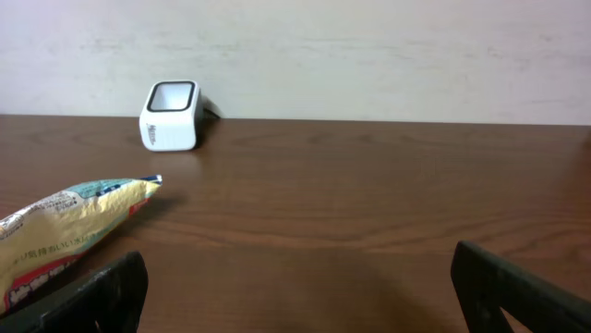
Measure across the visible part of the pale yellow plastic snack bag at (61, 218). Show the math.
True span ≈ 5.9 cm
Opposite edges: (47, 198), (85, 251)
Span in pixels = √((85 - 47)² + (251 - 198)²) = 65 px
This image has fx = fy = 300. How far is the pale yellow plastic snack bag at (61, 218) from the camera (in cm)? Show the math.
Distance = focal length · true span / span in pixels = 300 · 5.9 / 65 = 27.2 cm
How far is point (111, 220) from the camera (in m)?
0.293
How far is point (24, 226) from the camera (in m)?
0.229
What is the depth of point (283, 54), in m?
0.544
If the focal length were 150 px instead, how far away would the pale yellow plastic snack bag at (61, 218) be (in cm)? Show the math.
Distance = focal length · true span / span in pixels = 150 · 5.9 / 65 = 13.6 cm
